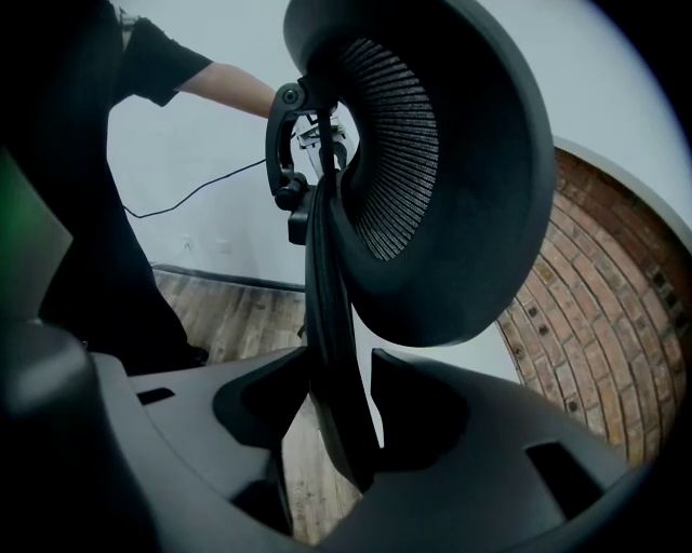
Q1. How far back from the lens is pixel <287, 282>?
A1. About 120.0 cm

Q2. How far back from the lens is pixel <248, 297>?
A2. About 112.8 cm

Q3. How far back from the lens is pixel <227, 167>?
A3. About 62.1 cm

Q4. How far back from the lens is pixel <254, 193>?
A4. About 73.8 cm

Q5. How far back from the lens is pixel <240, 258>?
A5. About 101.2 cm

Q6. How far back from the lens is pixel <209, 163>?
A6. About 58.5 cm

